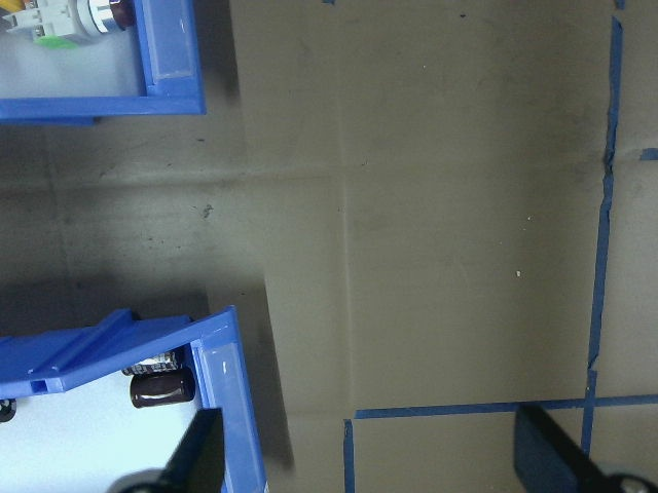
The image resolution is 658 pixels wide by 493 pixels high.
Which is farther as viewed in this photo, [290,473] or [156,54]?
[290,473]

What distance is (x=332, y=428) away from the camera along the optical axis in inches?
18.34

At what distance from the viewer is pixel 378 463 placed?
18.76 inches

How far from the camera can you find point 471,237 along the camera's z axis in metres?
0.423

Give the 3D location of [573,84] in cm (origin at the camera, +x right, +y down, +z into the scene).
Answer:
(19.9, -13.4, 39.4)

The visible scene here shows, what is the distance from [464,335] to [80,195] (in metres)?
0.366

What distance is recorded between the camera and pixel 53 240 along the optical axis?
16.56 inches

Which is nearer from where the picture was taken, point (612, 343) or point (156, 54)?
point (156, 54)

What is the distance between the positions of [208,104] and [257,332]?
0.206 m

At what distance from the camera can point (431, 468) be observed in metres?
0.479

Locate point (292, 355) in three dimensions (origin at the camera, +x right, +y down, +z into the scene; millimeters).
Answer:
(-38, 104, 447)

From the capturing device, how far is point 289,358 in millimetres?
448

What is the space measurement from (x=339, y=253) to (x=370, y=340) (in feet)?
0.293

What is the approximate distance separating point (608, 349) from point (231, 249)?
365 millimetres

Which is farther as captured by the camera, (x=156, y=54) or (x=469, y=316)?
(x=469, y=316)

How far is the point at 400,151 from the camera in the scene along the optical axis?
406 mm

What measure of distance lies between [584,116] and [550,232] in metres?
0.102

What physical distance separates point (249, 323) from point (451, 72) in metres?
0.281

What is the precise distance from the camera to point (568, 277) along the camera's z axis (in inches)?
17.03

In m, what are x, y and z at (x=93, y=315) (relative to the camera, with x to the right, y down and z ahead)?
(-0.221, 0.064, 0.436)

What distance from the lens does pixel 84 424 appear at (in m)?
0.458
